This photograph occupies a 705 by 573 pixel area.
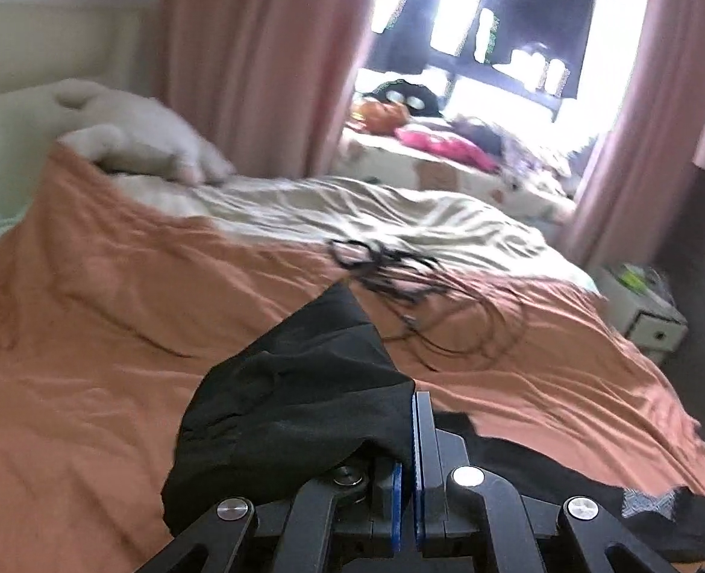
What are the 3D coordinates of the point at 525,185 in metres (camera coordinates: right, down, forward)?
(0.771, -0.471, 1.510)

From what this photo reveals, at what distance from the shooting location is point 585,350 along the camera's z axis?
2.345ft

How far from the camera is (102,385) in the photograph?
0.461 metres

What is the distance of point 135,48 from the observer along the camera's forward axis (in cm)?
105.0

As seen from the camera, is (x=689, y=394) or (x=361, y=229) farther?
(x=689, y=394)

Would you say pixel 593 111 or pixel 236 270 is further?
pixel 593 111

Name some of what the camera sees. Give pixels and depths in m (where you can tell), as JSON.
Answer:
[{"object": "white plush toy", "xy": [142, 141], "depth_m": 0.724}, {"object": "orange bedspread", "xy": [70, 370]}, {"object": "small nightstand", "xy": [648, 316], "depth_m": 1.199}, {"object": "cream sheet", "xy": [401, 213], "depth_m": 1.115}]

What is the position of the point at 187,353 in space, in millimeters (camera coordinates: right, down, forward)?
(-268, 104, 551)

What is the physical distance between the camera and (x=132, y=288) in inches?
22.78

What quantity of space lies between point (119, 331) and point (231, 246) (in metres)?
0.275

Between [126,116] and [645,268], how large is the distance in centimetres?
208.0

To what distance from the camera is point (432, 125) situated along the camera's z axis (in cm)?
165.3

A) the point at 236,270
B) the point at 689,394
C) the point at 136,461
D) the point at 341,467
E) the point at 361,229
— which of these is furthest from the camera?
the point at 689,394

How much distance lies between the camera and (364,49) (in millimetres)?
1165

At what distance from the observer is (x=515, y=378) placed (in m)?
0.648

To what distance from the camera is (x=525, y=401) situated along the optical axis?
614mm

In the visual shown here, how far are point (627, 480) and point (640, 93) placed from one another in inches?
60.26

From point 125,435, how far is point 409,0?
6.118 ft
